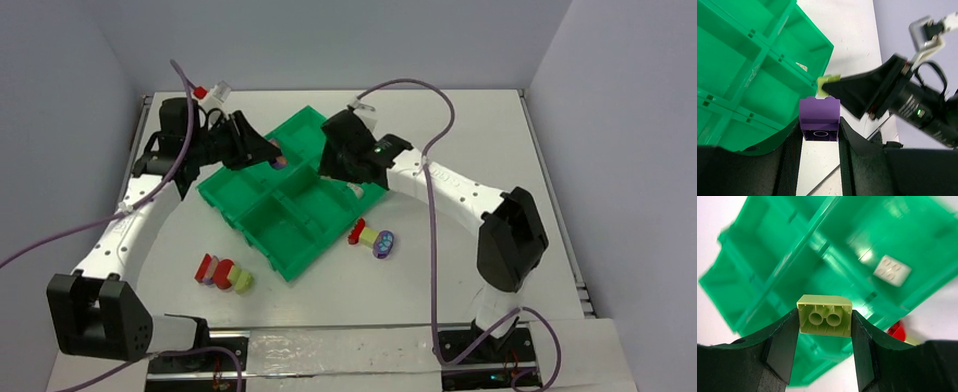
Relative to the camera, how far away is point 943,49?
63.4 centimetres

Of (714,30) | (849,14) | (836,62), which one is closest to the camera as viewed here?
(714,30)

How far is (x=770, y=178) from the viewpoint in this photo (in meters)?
0.063

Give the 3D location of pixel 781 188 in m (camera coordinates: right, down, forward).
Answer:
(-0.023, 0.044, 0.078)

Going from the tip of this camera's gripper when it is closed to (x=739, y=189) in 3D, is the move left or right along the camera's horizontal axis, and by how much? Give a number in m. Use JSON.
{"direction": "left", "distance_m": 0.021}

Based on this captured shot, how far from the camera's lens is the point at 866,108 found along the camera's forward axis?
226 millimetres

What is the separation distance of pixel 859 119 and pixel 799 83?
0.171 m

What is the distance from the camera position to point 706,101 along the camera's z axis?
0.212m

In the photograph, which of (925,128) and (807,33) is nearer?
(925,128)

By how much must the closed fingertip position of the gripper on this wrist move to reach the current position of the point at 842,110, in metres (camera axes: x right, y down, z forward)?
(0.058, 0.022, 0.403)

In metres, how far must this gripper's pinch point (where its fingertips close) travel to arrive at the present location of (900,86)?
0.119

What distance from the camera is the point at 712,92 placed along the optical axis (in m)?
0.276

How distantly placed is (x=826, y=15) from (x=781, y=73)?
278 mm

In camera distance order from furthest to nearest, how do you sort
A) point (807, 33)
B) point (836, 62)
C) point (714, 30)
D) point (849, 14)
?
point (849, 14) → point (836, 62) → point (807, 33) → point (714, 30)

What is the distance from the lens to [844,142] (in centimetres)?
9.0

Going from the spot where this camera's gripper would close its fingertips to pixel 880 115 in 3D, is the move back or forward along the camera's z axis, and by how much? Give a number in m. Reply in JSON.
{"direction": "forward", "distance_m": 0.075}

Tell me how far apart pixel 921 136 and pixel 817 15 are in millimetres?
759

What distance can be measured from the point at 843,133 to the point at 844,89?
14.3 cm

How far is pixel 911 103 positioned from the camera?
0.700ft

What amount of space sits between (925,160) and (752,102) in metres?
0.347

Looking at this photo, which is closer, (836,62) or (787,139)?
(787,139)

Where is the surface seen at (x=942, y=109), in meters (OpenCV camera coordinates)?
(0.151, 0.014, 0.206)

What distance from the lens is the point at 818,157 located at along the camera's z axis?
0.472 metres

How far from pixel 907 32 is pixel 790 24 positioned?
0.562 metres

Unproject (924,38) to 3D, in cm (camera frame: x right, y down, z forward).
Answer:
(12.3, -7.7, 19.9)

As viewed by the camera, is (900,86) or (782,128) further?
(782,128)

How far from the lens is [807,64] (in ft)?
1.437
